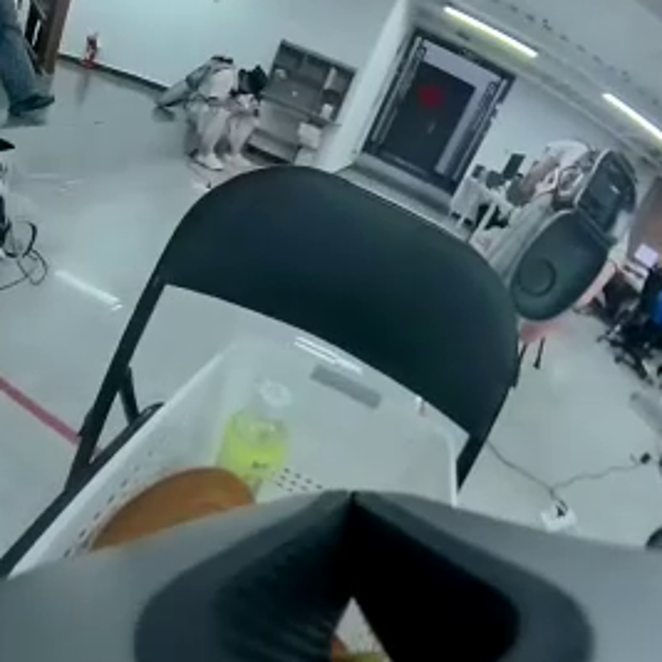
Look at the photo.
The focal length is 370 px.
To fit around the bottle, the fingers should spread 59 mm.
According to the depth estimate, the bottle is 320 mm from the camera.
